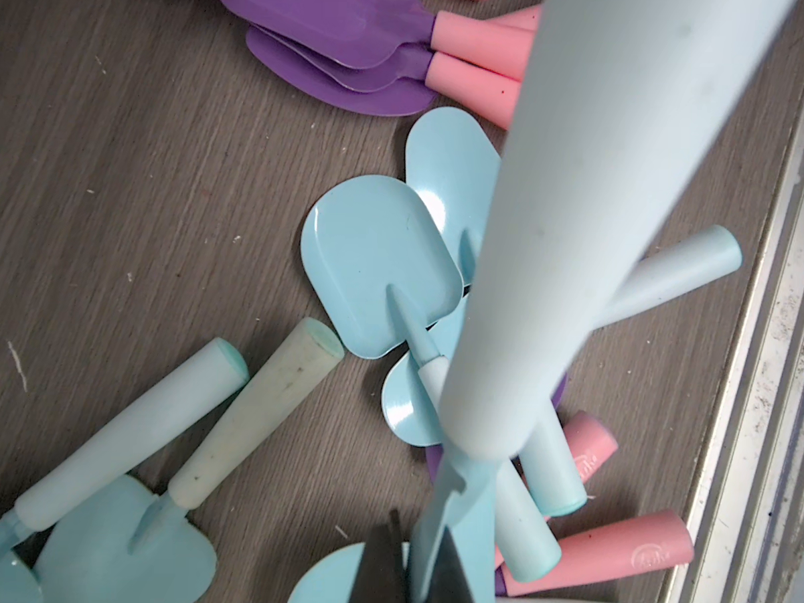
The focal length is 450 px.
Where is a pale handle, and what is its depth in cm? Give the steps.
Pixel: (311, 349)
Edges: (173, 500), (330, 329)
Size in the image = sqrt((330 - 173)^2 + (500 - 329)^2) = 232 px
Physical size ≈ 10.3 cm
Distance from the camera = focal length * physical size / size in the image = 450 * 10.3 / 232 = 20.0 cm
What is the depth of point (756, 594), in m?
0.29
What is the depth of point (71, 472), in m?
0.19
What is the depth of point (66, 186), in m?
0.21
